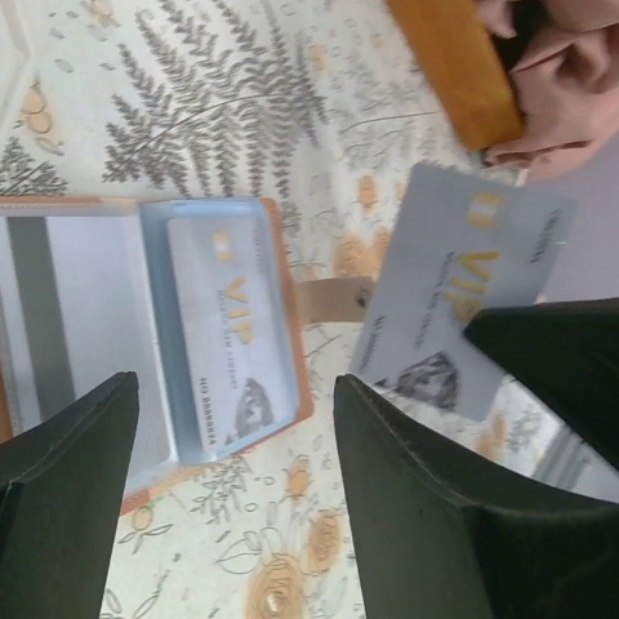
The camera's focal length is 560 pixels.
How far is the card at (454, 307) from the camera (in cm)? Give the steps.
Real size ≈ 8.3 cm
Edges: (423, 402), (497, 181)
Size in the image = √((497 − 423)² + (402 − 181)²) = 233 px
Depth = focal length × real size ÷ size in the image = 560 × 8.3 ÷ 233 = 19.9 cm
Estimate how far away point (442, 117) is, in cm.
43.1
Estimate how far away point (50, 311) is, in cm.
16.4
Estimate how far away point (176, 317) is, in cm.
19.6
